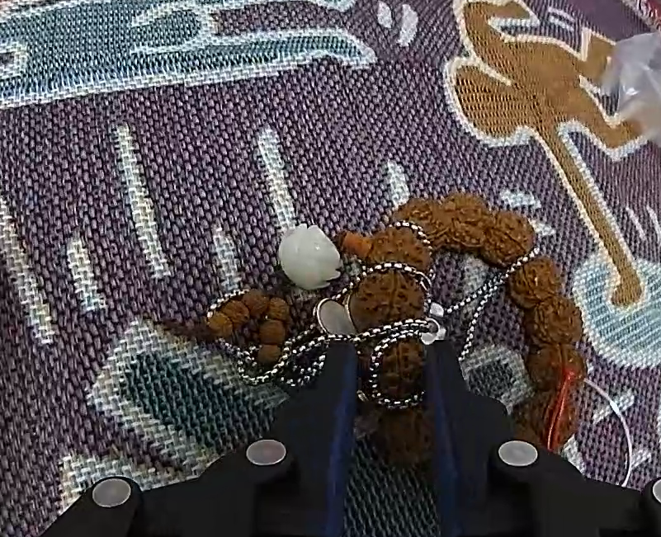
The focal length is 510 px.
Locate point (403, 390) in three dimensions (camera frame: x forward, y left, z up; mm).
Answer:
(129, -18, -32)

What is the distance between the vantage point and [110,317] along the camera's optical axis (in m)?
0.131

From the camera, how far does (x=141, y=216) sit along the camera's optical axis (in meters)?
0.146

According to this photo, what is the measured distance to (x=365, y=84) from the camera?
0.193 meters

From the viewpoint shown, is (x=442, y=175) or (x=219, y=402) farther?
(x=442, y=175)

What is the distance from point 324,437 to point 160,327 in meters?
0.066

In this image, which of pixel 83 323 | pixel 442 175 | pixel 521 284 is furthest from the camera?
pixel 442 175

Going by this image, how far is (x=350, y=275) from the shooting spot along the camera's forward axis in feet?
0.489

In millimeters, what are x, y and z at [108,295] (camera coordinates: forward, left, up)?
(134, 63, -9)

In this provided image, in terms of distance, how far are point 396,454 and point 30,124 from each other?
15.3cm

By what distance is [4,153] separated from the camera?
0.455 feet

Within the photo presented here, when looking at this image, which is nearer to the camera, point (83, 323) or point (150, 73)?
point (83, 323)

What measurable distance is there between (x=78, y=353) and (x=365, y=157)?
11.7cm

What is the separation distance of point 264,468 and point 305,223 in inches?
3.73

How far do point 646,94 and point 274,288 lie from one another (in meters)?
0.216

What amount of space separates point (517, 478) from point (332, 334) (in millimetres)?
73

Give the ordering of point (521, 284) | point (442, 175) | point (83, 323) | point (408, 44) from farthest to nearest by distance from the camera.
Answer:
point (408, 44)
point (442, 175)
point (521, 284)
point (83, 323)

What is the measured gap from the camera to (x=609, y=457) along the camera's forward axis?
0.158 meters

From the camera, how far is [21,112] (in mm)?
145

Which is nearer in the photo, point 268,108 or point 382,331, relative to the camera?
point 382,331

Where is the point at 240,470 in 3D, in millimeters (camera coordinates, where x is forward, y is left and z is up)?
(79, 15, -34)

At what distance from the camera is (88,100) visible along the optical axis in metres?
0.155

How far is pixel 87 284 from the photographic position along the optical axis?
0.133 m
